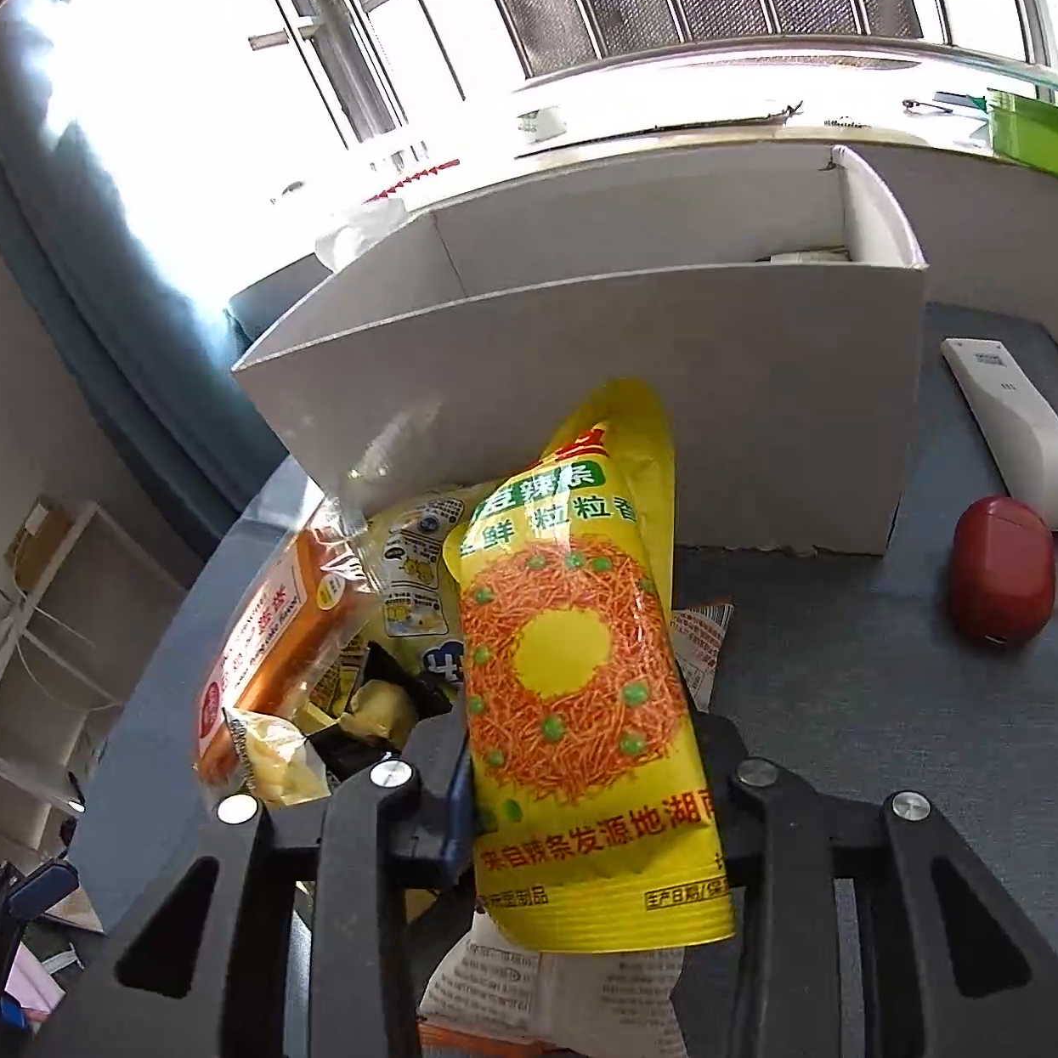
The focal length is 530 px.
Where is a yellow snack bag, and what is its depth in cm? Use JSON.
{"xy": [600, 845], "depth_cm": 7.1}
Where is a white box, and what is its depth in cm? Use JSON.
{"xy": [444, 353], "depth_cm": 16.7}
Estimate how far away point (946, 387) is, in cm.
22.8
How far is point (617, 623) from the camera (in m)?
0.089
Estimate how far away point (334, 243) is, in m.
0.372
